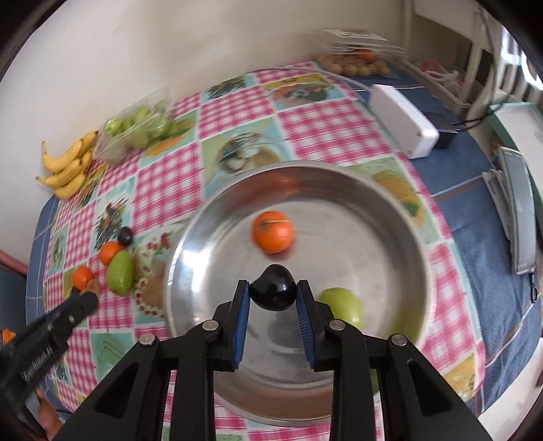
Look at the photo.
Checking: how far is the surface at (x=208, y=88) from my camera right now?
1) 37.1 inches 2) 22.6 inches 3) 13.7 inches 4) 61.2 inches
3
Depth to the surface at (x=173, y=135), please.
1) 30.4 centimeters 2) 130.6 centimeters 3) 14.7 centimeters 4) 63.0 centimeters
1
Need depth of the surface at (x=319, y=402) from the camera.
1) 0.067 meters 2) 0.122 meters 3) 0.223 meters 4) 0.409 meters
2
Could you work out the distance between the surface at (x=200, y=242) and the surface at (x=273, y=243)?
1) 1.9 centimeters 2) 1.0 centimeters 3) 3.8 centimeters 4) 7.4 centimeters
4
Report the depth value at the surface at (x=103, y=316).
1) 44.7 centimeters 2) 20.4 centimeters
2
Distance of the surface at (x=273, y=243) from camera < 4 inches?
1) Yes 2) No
2
